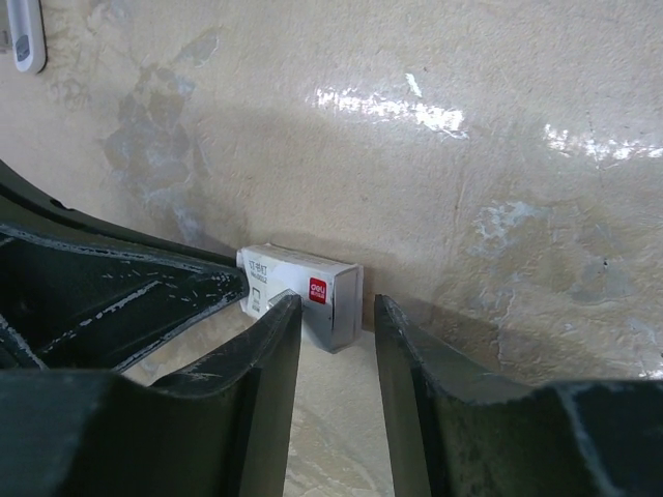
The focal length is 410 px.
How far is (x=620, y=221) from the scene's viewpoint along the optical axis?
0.380 feet

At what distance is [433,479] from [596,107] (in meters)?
0.110

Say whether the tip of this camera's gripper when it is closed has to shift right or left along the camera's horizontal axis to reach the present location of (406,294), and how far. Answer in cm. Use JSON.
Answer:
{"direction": "right", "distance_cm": 2.7}

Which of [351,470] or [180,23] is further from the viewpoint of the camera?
[180,23]

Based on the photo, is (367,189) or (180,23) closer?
(367,189)

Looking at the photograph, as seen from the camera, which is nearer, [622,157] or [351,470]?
[622,157]

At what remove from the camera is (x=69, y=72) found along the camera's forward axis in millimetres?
264

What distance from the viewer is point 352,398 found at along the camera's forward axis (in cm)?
17.3

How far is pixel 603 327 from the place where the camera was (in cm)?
12.1

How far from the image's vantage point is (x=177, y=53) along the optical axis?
207 mm

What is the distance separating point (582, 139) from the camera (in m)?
0.118

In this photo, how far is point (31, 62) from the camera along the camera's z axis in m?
0.276

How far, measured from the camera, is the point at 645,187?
0.112 m

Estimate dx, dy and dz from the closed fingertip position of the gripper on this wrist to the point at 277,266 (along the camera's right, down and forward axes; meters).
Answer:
(-0.023, -0.013, 0.013)

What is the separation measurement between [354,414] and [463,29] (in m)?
0.152

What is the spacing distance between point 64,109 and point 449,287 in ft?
0.924

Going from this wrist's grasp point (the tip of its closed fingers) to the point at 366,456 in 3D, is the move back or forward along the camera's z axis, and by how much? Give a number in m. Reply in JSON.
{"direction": "forward", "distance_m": 0.024}

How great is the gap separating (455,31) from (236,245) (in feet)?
0.428

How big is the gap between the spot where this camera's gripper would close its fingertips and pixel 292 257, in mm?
31

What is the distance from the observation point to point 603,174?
0.117 metres

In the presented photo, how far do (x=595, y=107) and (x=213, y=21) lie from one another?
16.7 cm

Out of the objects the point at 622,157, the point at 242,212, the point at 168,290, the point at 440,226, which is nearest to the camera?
the point at 622,157

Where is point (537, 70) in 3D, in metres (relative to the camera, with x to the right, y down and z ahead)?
(0.060, -0.056, 0.123)

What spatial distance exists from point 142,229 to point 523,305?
0.687 feet

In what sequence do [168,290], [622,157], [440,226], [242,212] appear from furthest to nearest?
[242,212] > [168,290] > [440,226] > [622,157]

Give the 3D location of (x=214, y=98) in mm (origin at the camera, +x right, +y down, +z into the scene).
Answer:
(-61, -76, 197)

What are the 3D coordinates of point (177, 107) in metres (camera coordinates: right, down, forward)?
(-0.085, -0.077, 0.211)
